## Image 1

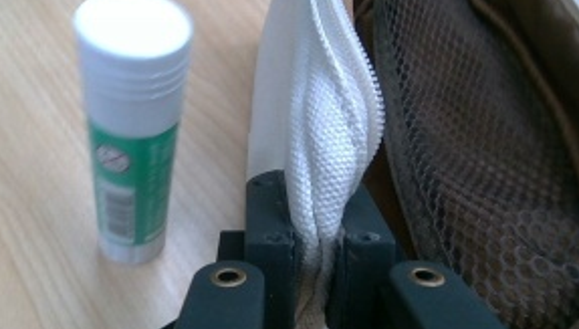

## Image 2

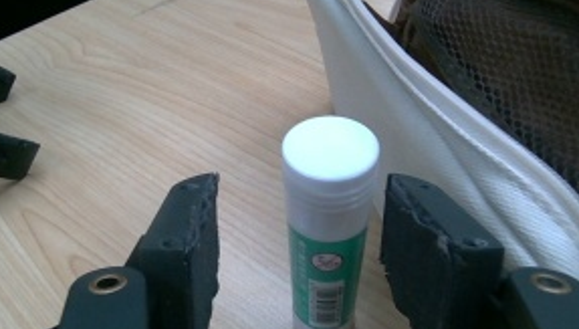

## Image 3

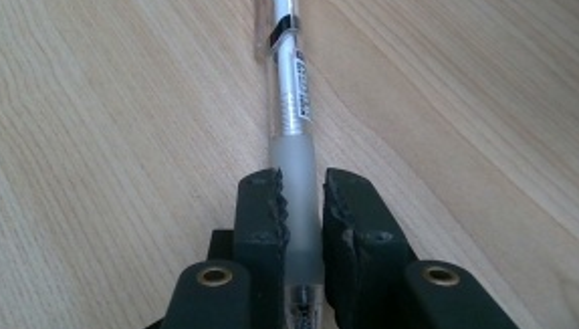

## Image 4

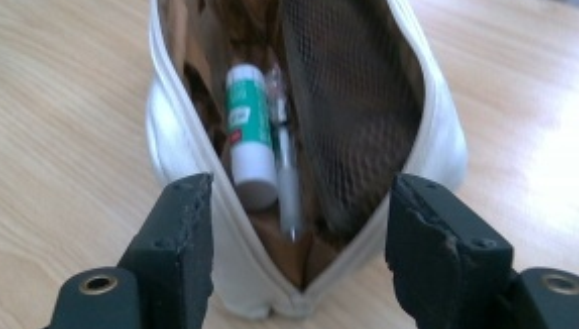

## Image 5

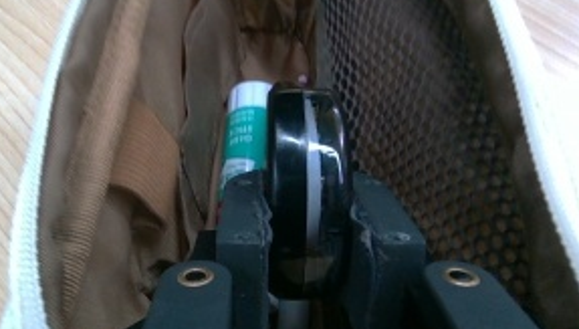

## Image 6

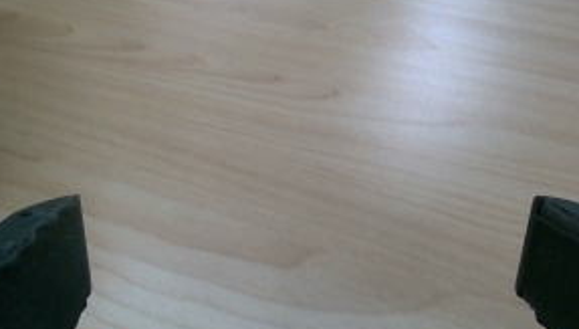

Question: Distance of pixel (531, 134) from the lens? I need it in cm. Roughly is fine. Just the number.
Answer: 23

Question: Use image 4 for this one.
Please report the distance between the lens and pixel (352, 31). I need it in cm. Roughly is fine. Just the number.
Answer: 22

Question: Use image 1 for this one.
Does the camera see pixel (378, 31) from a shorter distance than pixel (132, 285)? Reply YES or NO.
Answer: NO

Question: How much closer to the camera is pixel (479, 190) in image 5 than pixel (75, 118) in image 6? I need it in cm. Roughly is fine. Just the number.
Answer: 11

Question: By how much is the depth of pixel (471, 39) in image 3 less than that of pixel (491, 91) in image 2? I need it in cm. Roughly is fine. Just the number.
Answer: 6

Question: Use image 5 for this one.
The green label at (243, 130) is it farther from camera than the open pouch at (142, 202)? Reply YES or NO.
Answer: YES

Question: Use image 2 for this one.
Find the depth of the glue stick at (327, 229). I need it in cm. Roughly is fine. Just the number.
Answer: 12

